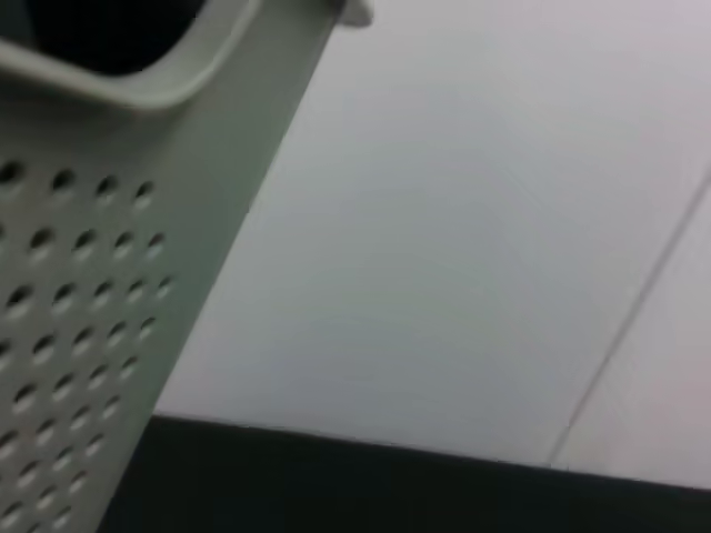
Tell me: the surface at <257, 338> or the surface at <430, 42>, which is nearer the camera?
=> The surface at <430, 42>
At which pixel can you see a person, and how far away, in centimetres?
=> No person in view
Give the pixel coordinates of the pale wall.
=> <466, 244>
